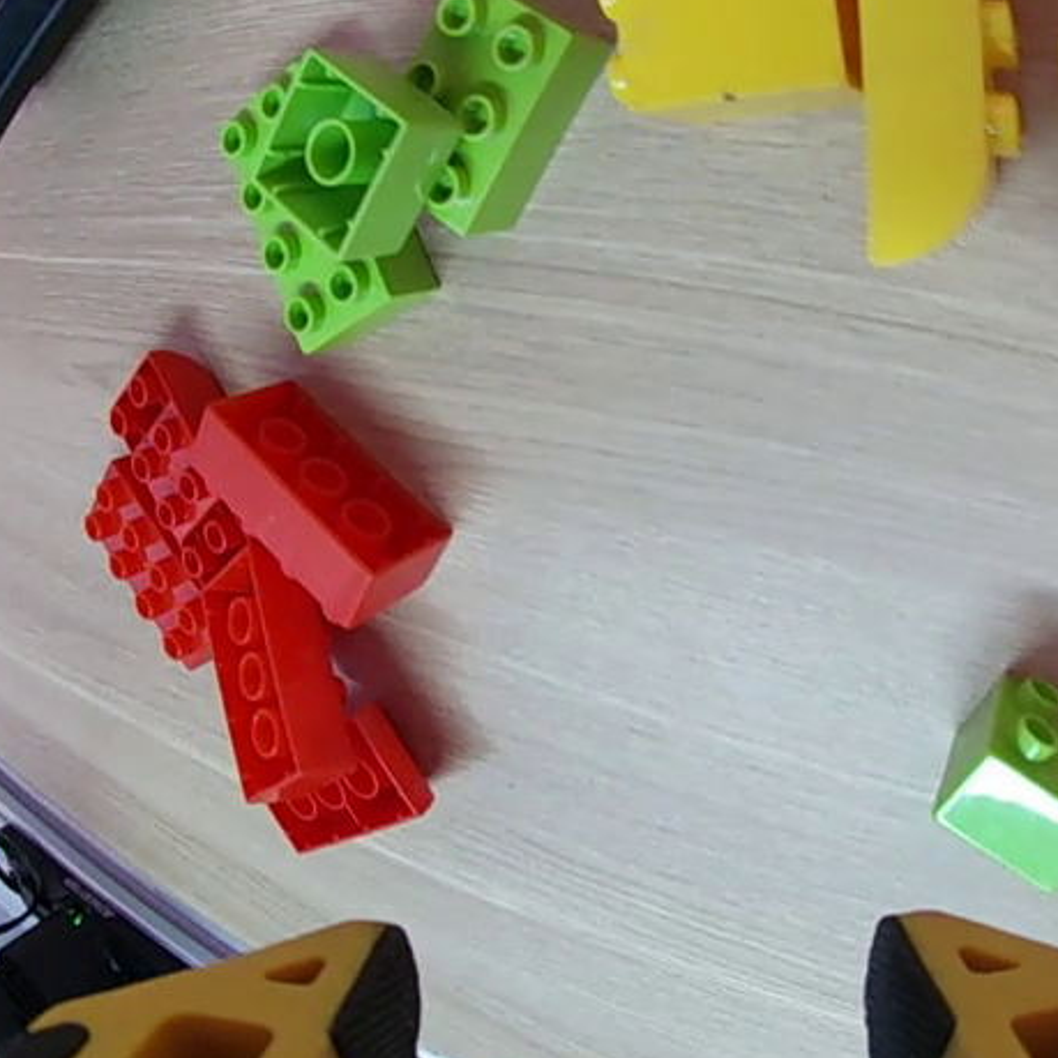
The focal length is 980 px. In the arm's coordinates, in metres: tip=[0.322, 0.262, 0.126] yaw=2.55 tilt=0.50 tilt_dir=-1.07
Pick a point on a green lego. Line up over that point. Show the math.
Green lego: pixel (1029, 789)
Going straight down, the gripper lands at: (892, 595)
Gap right in the image ≈ 0.034 m
Gap up in the image ≈ -0.023 m
Image right, in the arm's axes = (cos(yaw), sin(yaw)) = (cos(2.55), sin(2.55)) = (-0.830, 0.558)
Image up, in the arm's axes = (-sin(yaw), cos(yaw)) = (-0.558, -0.830)
Move = gap right * image right + gap up * image up = 0.034 * (-0.830, 0.558) + (-0.023) * (-0.558, -0.830) = (-0.015, 0.038) m
Target = tip + move = (0.322, 0.262) + (-0.015, 0.038) = (0.307, 0.300) m
Distance to move = sqrt((-0.015)^2 + 0.038^2) = 0.041 m
Lined up before the move (within 0.02 m)? 0.041 >= 0.02, so no
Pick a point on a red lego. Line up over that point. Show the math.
Red lego: pixel (298, 482)
Going straight down, the gripper lands at: (892, 595)
Gap right in the image ≈ -0.133 m
Gap up in the image ≈ 0.017 m
Image right, in the arm's axes = (cos(yaw), sin(yaw)) = (cos(2.55), sin(2.55)) = (-0.830, 0.558)
Image up, in the arm's axes = (-sin(yaw), cos(yaw)) = (-0.558, -0.830)
Move = gap right * image right + gap up * image up = -0.133 * (-0.830, 0.558) + 0.017 * (-0.558, -0.830) = (0.101, -0.088) m
Target = tip + move = (0.322, 0.262) + (0.101, -0.088) = (0.423, 0.174) m
Distance to move = sqrt(0.101^2 + (-0.088)^2) = 0.134 m
Lined up before the move (within 0.02 m)? 0.134 >= 0.02, so no
